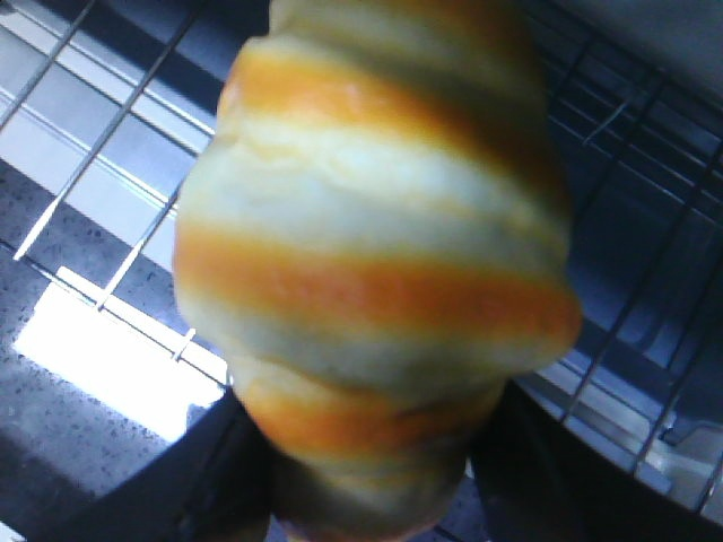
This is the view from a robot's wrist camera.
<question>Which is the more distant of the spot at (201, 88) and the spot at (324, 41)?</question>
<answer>The spot at (201, 88).</answer>
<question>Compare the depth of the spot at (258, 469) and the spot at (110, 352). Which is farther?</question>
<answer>The spot at (110, 352).</answer>
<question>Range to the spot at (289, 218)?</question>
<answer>7.3 cm.</answer>
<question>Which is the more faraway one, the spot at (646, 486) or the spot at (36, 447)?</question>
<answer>The spot at (36, 447).</answer>
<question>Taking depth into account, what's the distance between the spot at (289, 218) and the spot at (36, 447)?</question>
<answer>17.9 cm.</answer>
